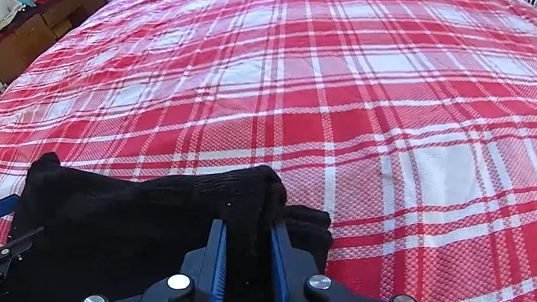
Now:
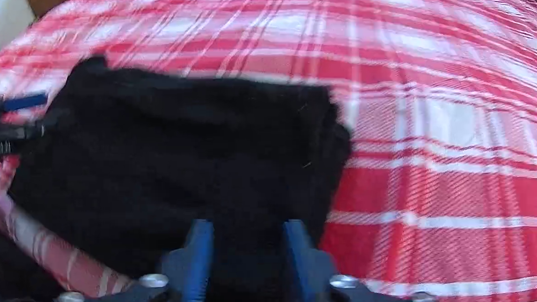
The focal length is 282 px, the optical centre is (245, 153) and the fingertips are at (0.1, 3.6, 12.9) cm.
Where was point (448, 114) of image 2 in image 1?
[442, 164]
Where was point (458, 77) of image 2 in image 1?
[444, 102]
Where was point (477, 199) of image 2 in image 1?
[483, 272]
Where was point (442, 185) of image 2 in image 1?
[443, 265]
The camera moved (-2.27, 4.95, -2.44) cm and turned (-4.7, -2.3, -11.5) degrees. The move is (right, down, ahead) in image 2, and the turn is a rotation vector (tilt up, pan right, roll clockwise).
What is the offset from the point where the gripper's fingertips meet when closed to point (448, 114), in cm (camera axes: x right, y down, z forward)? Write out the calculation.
In image 1: (442, 164)
Lens distortion: too large to triangulate
Depth ≈ 16.7 cm
Right of the camera ≈ 15.0 cm
Down from the camera ≈ -2.9 cm
Offset = (right, down, depth) - fingertips = (15.0, -2.9, 16.7) - (0.1, 3.6, 12.9) = (14.9, -6.5, 3.8) cm
Between the fingers? no
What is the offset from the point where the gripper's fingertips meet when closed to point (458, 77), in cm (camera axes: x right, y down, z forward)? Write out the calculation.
In image 1: (444, 102)
Lens distortion: too large to triangulate
Depth ≈ 20.6 cm
Right of the camera ≈ 20.6 cm
Down from the camera ≈ -7.3 cm
Offset = (right, down, depth) - fingertips = (20.6, -7.3, 20.6) - (0.1, 3.6, 12.9) = (20.5, -10.9, 7.7) cm
Between the fingers? no
